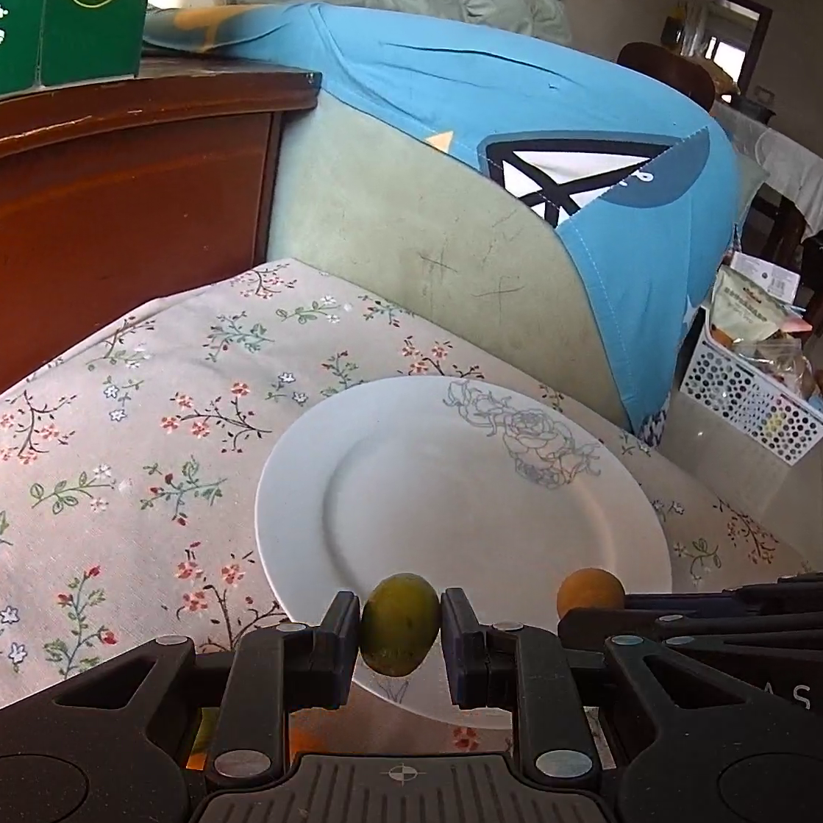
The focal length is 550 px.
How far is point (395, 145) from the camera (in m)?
0.32
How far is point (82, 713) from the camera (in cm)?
6.4
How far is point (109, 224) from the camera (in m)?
0.27
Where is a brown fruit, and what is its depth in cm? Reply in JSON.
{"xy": [585, 588], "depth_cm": 18.3}
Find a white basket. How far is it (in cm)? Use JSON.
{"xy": [720, 379], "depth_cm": 105.1}
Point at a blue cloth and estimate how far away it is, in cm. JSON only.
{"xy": [646, 246], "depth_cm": 27.3}
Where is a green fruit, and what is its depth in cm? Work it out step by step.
Pixel: (401, 612)
Opposite edges: (391, 675), (408, 573)
Apparent span = sqrt((408 - 391)^2 + (675 - 573)^2) = 103 px
Real span: about 2.8 cm
Depth = focal length * real span / apparent span = 550 * 2.8 / 103 = 15.0 cm
